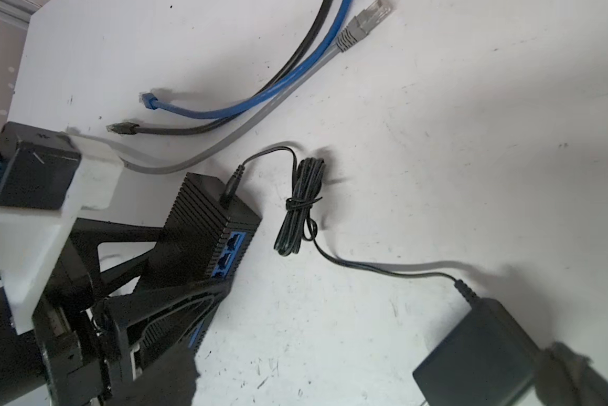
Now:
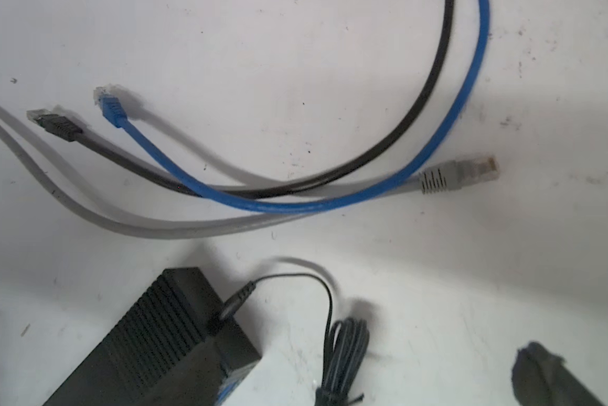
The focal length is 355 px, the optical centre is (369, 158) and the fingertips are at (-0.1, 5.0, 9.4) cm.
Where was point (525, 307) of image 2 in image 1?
[427, 94]
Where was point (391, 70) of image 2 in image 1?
out of view
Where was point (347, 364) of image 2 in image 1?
[308, 181]
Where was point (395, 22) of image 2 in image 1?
out of view
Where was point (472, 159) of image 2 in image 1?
[366, 8]
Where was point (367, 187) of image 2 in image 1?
[303, 67]
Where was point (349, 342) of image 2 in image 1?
[308, 169]
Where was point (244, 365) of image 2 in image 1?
[249, 222]
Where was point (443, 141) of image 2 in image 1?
[349, 10]
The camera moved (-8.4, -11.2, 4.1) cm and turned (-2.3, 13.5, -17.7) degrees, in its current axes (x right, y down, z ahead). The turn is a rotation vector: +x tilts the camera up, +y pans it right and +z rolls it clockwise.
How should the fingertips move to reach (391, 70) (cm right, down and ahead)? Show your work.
Same point in image 1: out of view, so can't triangulate
Depth ≈ 23.1 cm
Right of the camera ≈ 1.4 cm
Down from the camera ≈ -5.4 cm
From the fingertips = (right, down, depth) − fingertips = (1.4, -5.4, 23.1) − (-0.1, 5.0, 9.4) = (1.5, -10.4, 13.7) cm
Would closing now pinch that exact spot? no
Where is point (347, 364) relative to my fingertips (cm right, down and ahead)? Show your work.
Same point in image 1: (308, 181)
Lens distortion: small
With the camera's turn undone = (308, 181) rotated by (2.3, -13.5, 17.7) degrees = (216, 133)
Disparity in y = 133 − 364 = -231 px
Pixels from centre = 133 − 158 = -25 px
Depth = (focal length × move down − pixels from centre × move ahead) / disparity = (355 × (-11.2) − (-25) × 4.1) / (-231) = (-3976 − (-102.5)) / (-231) = -3873.5 / (-231) = 16.8 cm
Right of the camera ≈ -1.1 cm
Down from the camera ≈ 9.2 cm
From the fingertips = (right, down, depth) − fingertips = (-1.1, 9.2, 16.8) − (-0.1, 5.0, 9.4) = (-1.0, 4.2, 7.4) cm
Would closing now pinch that exact spot? no
